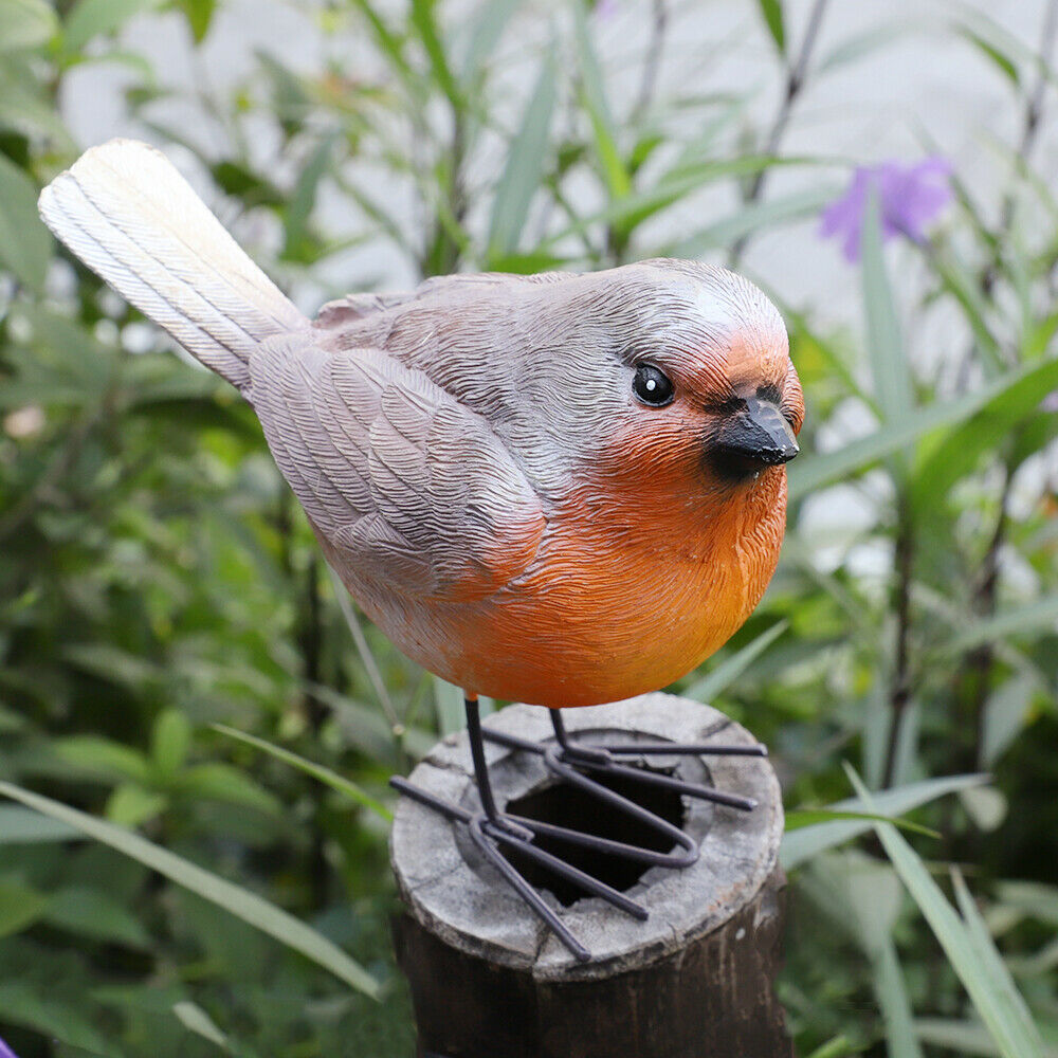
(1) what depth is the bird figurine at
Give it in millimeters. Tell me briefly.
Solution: Approximately 366 millimeters.
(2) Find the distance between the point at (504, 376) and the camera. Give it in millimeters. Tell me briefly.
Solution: It's roughly 371 millimeters from the lens.
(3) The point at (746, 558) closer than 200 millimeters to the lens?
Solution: no
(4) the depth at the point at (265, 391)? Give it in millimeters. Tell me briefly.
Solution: It's roughly 411 millimeters from the lens.
